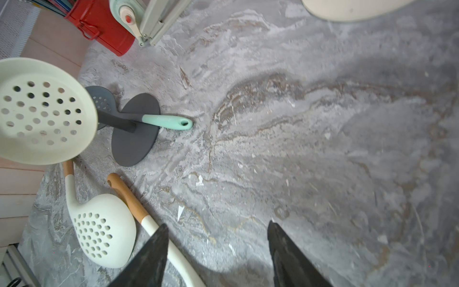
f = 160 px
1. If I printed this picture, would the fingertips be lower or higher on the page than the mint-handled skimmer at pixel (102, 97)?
In the picture, the fingertips appear lower than the mint-handled skimmer at pixel (102, 97).
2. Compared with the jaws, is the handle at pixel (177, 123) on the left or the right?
Horizontally, the handle at pixel (177, 123) is offset from the gripper to the left.
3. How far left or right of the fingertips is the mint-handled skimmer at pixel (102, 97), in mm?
Laterally, the mint-handled skimmer at pixel (102, 97) lies away from the gripper tips by 273 mm left.
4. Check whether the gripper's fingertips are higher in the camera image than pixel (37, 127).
No.
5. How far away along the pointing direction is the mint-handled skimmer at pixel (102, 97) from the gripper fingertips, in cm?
Looking down the gripper's axis, the fingertips are behind the mint-handled skimmer at pixel (102, 97) by 30.8 cm.
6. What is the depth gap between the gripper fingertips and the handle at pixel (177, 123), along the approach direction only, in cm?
Ignoring sideways offset, the handle at pixel (177, 123) is ahead of the fingertips along the tool axis by 17.1 cm.
